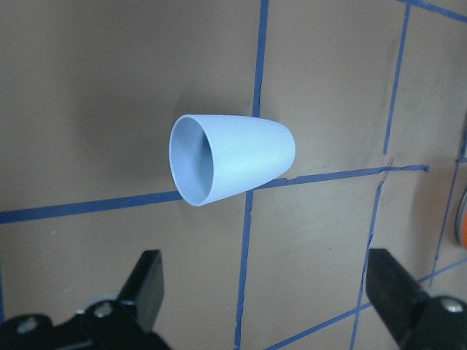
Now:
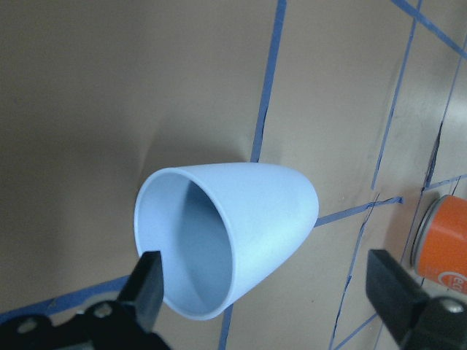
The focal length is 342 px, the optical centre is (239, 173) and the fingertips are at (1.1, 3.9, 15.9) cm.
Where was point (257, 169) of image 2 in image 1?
[244, 120]
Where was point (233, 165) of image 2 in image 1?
[228, 116]
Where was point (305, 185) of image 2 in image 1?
[284, 134]
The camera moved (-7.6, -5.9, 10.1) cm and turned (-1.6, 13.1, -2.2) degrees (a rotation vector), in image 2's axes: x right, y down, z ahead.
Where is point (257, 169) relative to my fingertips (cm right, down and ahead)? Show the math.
Match in image 1: (244, 120)
Lens distortion: small
Without the rotation = (244, 120) rotated by (1.6, -13.1, 2.2) degrees = (167, 108)
Disparity in x = 167 − 257 = -90 px
Pixels from centre = 167 − 239 = -72 px
Depth = (focal length × move right − pixels from centre × move ahead) / disparity = (342 × (-7.6) − (-72) × 10.1) / (-90) = (-2599.2 − (-727.2)) / (-90) = -1872 / (-90) = 20.8 cm
Right of the camera = (x − centre x) × depth / focal length = (257 − 239) × 20.8 / 342 = 1.1 cm
Down from the camera = (y − centre y) × depth / focal length = (169 − 173) × 20.8 / 342 = -0.2 cm
Offset = (right, down, depth) − fingertips = (1.1, -0.2, 20.8) − (1.1, 3.9, 15.9) = (0.0, -4.1, 4.9) cm
Is that point where the fingertips would close? no
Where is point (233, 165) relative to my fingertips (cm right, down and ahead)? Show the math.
Match in image 1: (228, 116)
Lens distortion: small
Without the rotation = (228, 116) rotated by (1.6, -13.1, 2.2) degrees = (150, 102)
Disparity in x = 150 − 233 = -83 px
Pixels from centre = 150 − 239 = -89 px
Depth = (focal length × move right − pixels from centre × move ahead) / disparity = (342 × (-7.6) − (-89) × 10.1) / (-83) = (-2599.2 − (-898.9)) / (-83) = -1700.3 / (-83) = 20.5 cm
Right of the camera = (x − centre x) × depth / focal length = (233 − 239) × 20.5 / 342 = -0.4 cm
Down from the camera = (y − centre y) × depth / focal length = (165 − 173) × 20.5 / 342 = -0.5 cm
Offset = (right, down, depth) − fingertips = (-0.4, -0.5, 20.5) − (1.1, 3.9, 15.9) = (-1.5, -4.4, 4.6) cm
Is that point where the fingertips would close? no
